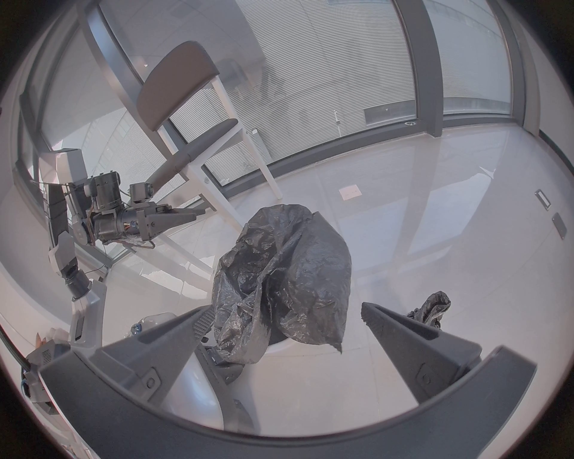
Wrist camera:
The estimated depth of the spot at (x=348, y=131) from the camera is 79.1 cm.
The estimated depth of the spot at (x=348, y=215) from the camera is 54.6 cm.
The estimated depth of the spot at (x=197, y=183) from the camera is 29.3 cm.
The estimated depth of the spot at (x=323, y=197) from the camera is 66.2 cm.
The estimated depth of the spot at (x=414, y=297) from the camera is 29.8 cm.
